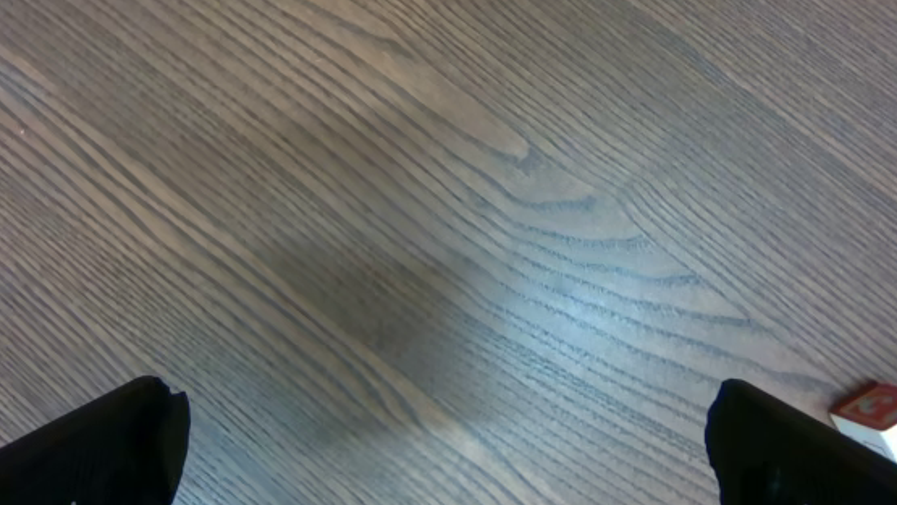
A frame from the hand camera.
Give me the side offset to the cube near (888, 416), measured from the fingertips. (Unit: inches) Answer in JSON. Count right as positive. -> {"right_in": 7.8}
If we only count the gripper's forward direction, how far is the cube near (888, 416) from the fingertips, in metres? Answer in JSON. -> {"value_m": 0.094}
